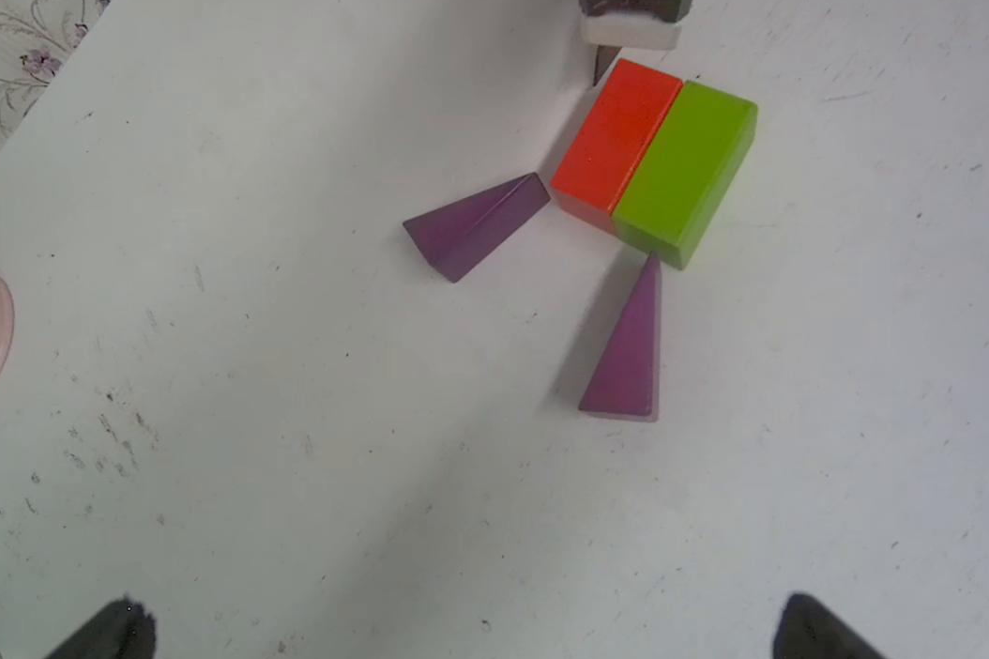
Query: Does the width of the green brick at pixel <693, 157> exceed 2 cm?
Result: yes
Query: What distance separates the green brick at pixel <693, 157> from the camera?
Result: It's roughly 24.2 cm from the lens.
